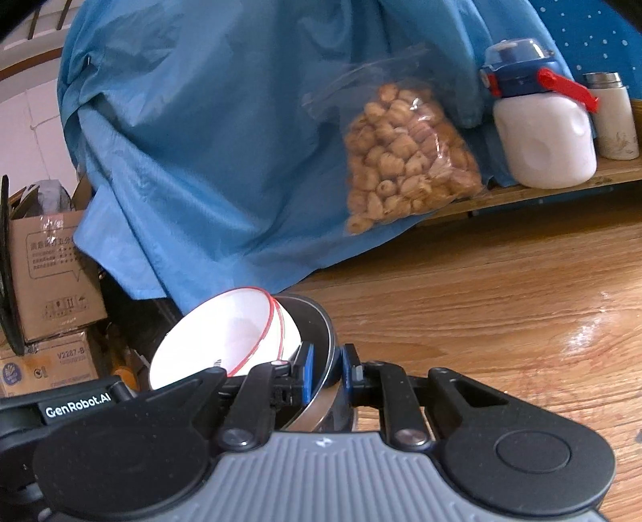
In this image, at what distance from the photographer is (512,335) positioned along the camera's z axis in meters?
0.20

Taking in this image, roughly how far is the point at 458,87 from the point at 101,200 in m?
0.50

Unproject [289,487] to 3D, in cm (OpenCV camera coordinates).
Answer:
(-0.6, 3.6, 4.2)

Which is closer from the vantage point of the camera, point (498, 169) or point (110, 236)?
point (498, 169)

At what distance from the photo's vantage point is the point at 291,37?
292 millimetres

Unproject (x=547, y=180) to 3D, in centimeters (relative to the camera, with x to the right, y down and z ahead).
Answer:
(21.9, -9.6, 22.1)

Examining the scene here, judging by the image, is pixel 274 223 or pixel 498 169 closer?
pixel 498 169

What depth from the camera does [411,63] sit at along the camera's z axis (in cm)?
28.8

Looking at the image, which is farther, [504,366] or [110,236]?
[110,236]

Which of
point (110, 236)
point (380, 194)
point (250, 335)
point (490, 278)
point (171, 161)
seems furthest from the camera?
point (171, 161)

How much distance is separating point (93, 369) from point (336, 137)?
1.778 feet

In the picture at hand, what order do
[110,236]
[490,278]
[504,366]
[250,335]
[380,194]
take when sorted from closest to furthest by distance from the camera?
[250,335]
[504,366]
[490,278]
[380,194]
[110,236]

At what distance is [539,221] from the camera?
311 mm

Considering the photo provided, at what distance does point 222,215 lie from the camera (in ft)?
1.46

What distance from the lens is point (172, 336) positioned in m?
0.16

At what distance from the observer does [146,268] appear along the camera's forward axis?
0.39 meters

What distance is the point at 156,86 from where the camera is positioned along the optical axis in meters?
0.33

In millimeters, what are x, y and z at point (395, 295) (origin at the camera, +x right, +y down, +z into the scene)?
(78, 20, 325)

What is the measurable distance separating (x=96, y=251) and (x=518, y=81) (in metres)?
0.54

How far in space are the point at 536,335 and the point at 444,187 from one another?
0.573ft

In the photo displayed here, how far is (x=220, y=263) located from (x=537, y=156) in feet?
1.56

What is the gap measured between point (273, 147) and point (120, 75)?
12.53 inches

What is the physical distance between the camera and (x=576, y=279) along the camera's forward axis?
20.1 centimetres
